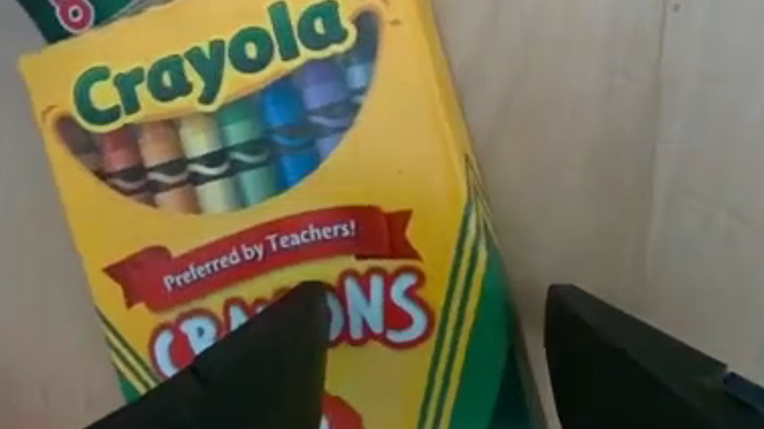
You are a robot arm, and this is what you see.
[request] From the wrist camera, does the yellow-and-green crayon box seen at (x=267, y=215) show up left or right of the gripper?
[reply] For alignment with the yellow-and-green crayon box seen at (x=267, y=215), the direction of travel is left.
